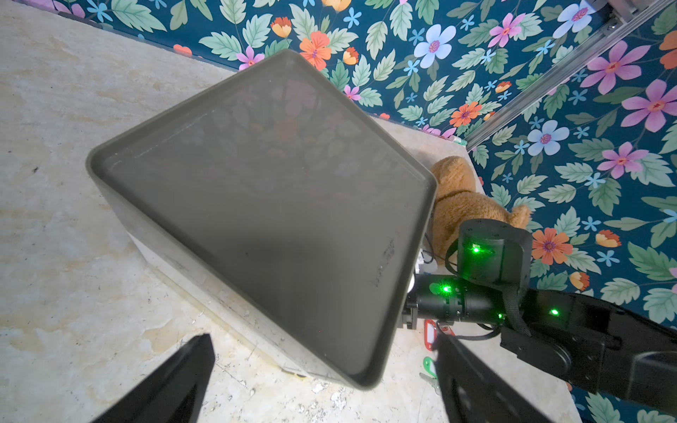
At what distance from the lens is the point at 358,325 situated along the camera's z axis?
0.501ft

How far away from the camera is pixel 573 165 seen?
0.583m

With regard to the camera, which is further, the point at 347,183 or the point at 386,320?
the point at 347,183

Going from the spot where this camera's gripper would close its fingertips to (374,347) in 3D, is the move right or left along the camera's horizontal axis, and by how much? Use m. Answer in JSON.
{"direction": "right", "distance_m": 0.030}

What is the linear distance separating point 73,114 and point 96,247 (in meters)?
0.196

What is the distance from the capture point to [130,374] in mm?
249

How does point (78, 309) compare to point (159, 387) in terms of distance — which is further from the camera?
point (78, 309)

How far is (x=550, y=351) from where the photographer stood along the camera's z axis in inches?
8.94

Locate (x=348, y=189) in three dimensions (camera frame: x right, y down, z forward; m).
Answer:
(0.018, -0.019, 0.200)

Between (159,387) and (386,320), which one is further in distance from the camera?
(386,320)

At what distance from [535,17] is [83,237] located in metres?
0.882

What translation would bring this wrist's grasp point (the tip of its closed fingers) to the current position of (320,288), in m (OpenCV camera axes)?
(-0.005, -0.005, 0.058)

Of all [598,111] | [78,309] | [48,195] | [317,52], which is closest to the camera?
[78,309]

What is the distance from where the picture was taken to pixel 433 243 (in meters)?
0.504

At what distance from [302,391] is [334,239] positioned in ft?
0.797

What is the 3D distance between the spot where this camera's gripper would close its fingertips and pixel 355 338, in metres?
0.060

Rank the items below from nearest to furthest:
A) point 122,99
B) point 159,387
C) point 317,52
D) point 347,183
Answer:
point 159,387, point 347,183, point 122,99, point 317,52

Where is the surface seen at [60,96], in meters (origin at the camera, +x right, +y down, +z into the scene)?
(-0.381, -0.157, 0.334)

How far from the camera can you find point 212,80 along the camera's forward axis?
460 millimetres

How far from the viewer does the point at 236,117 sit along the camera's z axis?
181mm

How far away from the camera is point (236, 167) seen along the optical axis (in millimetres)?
164

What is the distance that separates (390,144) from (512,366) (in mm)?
536

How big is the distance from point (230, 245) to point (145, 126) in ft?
0.281

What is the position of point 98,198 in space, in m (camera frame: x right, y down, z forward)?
(-0.294, -0.018, 0.301)

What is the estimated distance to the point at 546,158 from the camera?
0.631 meters

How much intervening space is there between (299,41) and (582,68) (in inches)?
27.30

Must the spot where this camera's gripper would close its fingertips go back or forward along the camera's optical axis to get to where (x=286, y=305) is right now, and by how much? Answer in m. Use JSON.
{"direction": "forward", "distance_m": 0.045}
